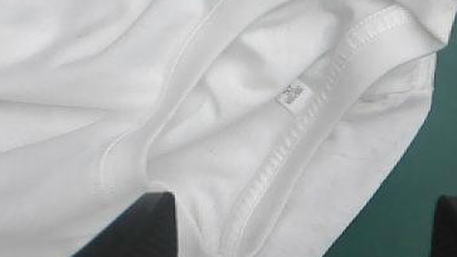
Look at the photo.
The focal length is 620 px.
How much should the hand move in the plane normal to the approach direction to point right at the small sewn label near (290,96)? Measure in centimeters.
0.5cm to the left / 4.3cm down.
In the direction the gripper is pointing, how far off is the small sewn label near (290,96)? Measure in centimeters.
17.6cm.
